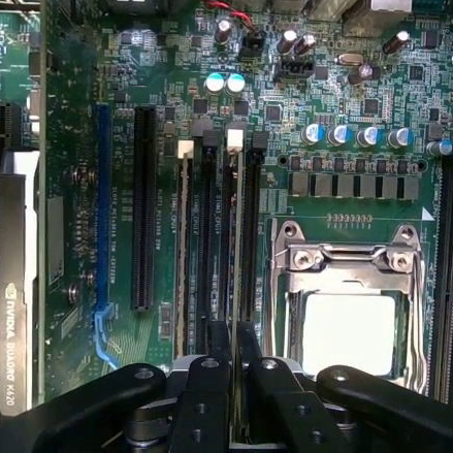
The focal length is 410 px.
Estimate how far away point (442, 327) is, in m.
0.194
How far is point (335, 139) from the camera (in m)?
0.181
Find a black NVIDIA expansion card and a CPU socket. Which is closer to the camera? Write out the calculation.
Black NVIDIA expansion card: pixel (15, 268), depth ~ 11.7 cm
CPU socket: pixel (347, 310), depth ~ 18.6 cm
Comparison: 11.7 < 18.6
Closer: black NVIDIA expansion card
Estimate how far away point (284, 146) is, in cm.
18.7
